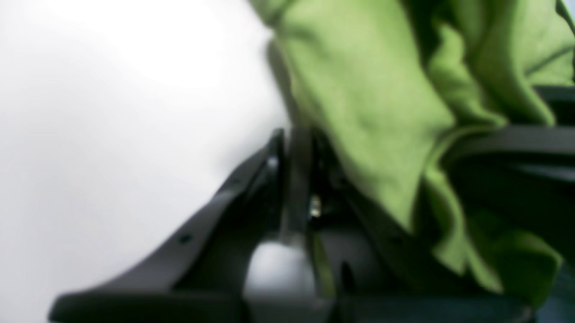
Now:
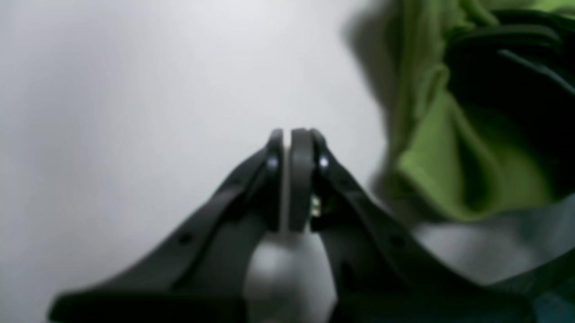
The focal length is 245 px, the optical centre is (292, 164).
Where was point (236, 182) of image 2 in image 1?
on the gripper
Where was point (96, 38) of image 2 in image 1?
out of view
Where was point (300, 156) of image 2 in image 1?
moved
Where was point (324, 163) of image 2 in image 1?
on the gripper
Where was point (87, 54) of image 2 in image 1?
out of view
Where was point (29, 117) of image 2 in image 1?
out of view
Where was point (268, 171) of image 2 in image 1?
on the gripper
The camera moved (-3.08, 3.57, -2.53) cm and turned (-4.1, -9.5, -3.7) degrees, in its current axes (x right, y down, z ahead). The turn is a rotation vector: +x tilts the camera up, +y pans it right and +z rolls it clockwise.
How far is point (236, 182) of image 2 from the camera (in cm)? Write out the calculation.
Same point in image 1: it moves with the camera, so can't triangulate
Depth by eye ≈ 8.5 cm
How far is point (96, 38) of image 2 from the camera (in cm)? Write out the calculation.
Same point in image 1: out of view, so can't triangulate
Depth by eye ≈ 9.9 cm
